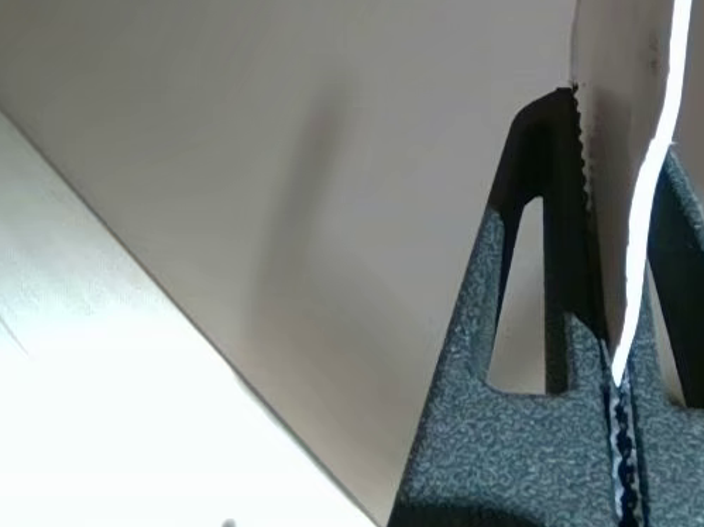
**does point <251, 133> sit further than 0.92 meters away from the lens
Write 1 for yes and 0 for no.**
0

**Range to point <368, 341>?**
Around 0.667 meters

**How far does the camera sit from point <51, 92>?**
Around 0.886 meters

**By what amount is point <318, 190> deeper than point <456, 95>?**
Around 0.164 meters

